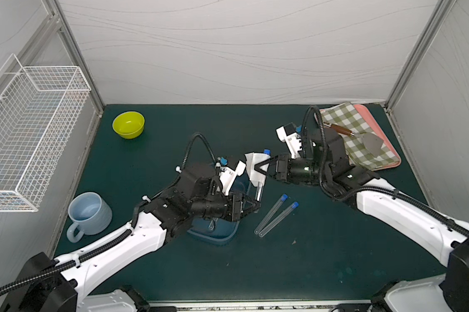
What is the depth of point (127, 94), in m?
1.221
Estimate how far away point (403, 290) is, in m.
0.613
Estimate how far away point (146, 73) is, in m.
1.139
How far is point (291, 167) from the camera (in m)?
0.712
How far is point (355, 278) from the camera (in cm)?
82.2
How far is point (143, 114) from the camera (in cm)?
114.4
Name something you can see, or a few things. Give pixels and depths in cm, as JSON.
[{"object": "wooden handled metal spatula", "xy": [374, 142], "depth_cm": 110.4}, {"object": "yellow green bowl", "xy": [129, 124], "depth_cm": 114.0}, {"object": "white wire basket", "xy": [7, 151], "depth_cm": 70.0}]
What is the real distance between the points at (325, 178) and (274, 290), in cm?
36.5
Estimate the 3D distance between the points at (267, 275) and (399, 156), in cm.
62.3
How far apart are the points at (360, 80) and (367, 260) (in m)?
0.662
